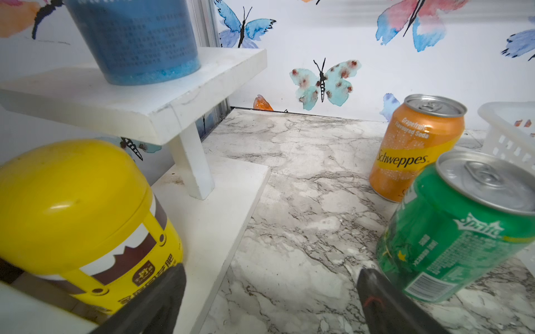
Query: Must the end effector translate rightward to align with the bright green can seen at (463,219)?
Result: yes
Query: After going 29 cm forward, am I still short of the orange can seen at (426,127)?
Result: no
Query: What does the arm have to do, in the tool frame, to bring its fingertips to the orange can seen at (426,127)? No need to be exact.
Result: Move 15 cm to the right, 4 cm up and 12 cm forward.
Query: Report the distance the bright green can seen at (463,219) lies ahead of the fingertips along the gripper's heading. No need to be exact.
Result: 2 cm or so.
